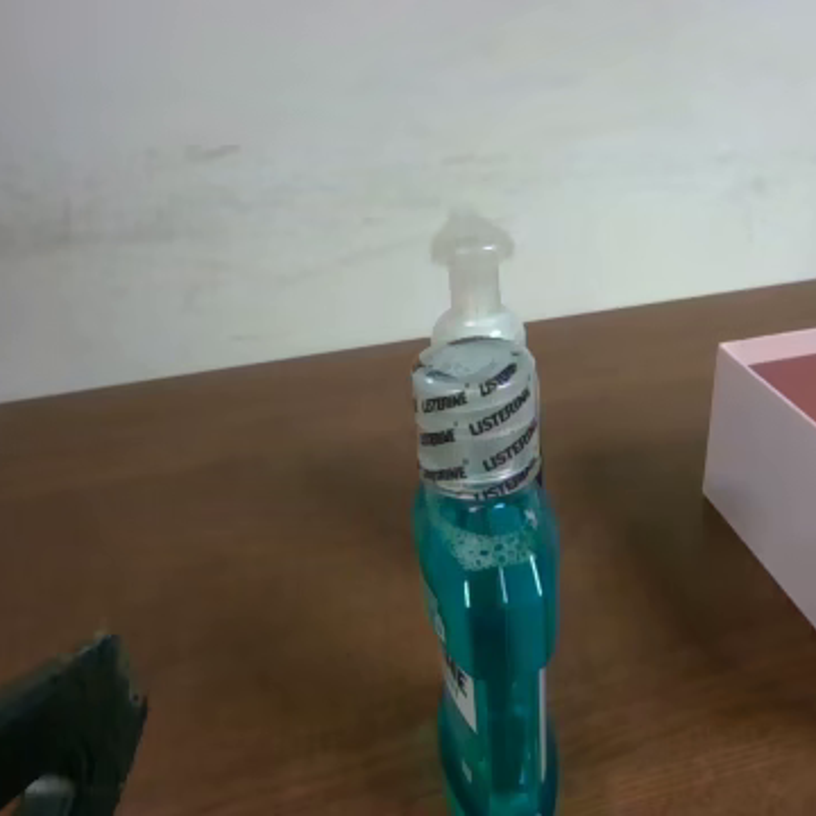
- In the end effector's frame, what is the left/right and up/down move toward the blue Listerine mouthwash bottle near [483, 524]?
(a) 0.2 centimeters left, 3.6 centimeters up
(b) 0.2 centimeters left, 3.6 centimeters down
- b
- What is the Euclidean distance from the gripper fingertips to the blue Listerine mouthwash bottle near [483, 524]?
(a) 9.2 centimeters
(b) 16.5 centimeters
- a
